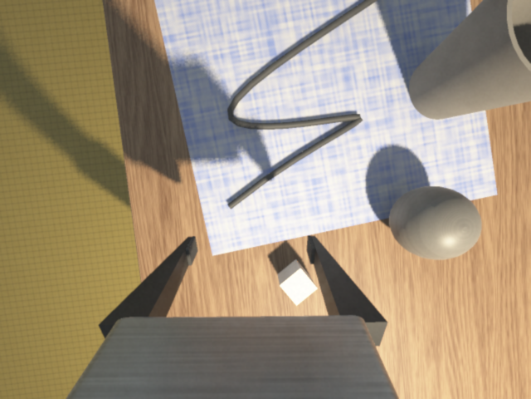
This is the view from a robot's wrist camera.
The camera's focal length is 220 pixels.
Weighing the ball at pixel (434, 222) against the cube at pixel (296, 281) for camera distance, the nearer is the ball.
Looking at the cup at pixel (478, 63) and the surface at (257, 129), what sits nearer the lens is the cup at pixel (478, 63).
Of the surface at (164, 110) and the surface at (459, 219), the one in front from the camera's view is the surface at (459, 219).
